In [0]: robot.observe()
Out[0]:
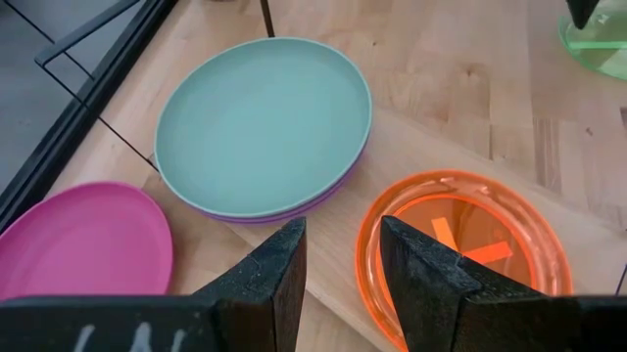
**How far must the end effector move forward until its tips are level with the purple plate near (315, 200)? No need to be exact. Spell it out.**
Five inches

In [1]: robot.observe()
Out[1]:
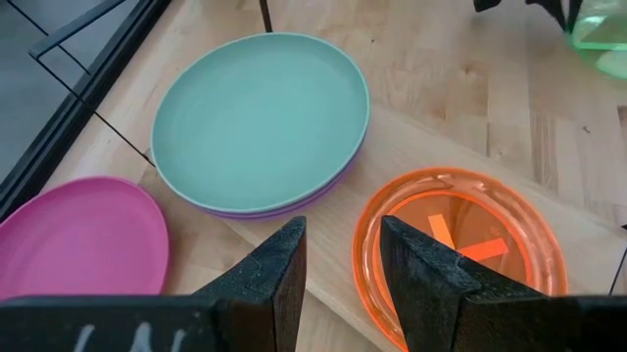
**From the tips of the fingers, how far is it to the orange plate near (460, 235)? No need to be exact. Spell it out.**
Seven inches

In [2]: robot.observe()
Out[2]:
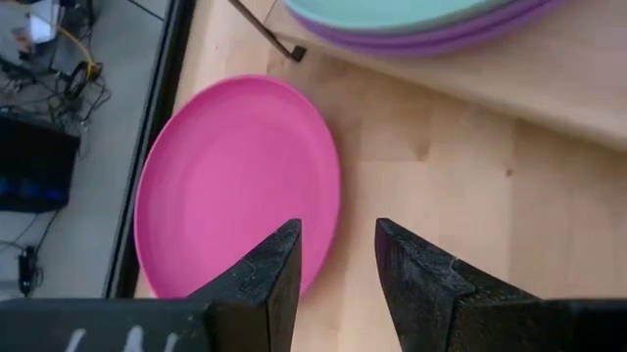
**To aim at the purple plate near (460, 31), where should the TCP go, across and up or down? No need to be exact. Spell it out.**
Two inches to the right / three inches up

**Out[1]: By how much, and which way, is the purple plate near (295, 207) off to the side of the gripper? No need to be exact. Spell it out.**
One inch to the left

